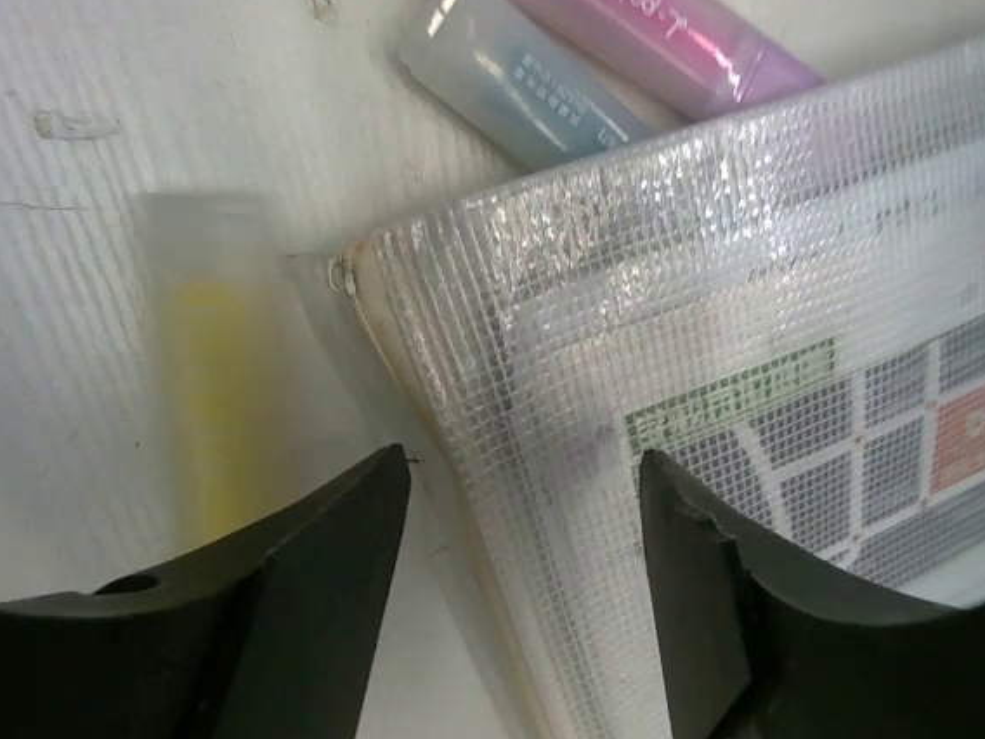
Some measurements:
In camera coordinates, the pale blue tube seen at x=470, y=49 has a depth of one hundred thirty-eight millimetres.
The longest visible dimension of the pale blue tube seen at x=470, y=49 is forty-four millimetres.
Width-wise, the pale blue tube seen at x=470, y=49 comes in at twenty-three millimetres.
